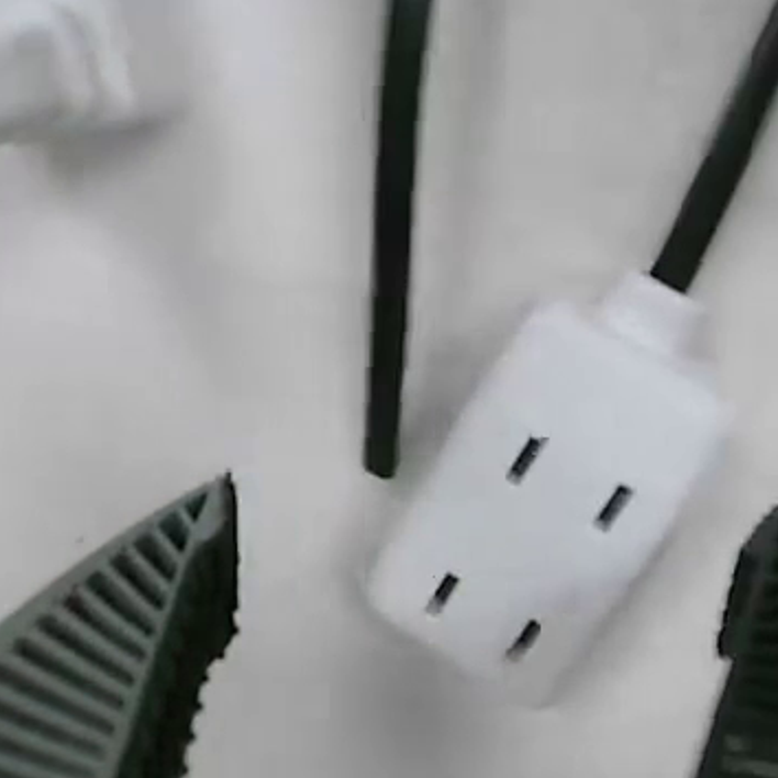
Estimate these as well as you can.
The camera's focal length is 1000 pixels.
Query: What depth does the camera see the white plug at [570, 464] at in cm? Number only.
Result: 12.7
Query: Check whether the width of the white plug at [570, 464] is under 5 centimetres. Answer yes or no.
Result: yes
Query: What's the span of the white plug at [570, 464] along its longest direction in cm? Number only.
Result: 5.8
